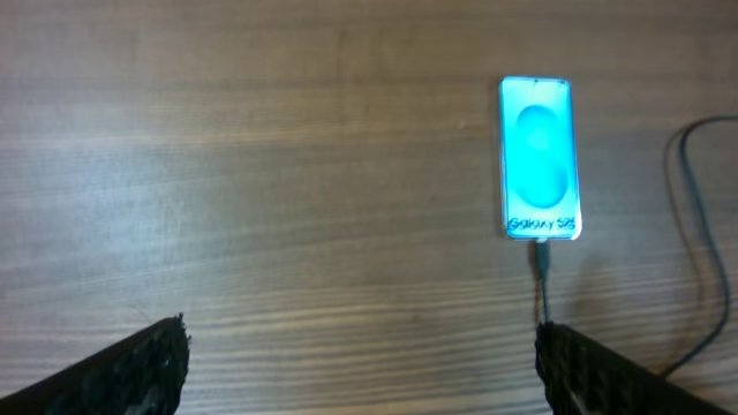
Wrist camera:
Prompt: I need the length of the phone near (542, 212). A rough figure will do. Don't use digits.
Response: fifteen centimetres

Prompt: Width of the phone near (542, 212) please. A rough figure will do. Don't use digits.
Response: seven centimetres

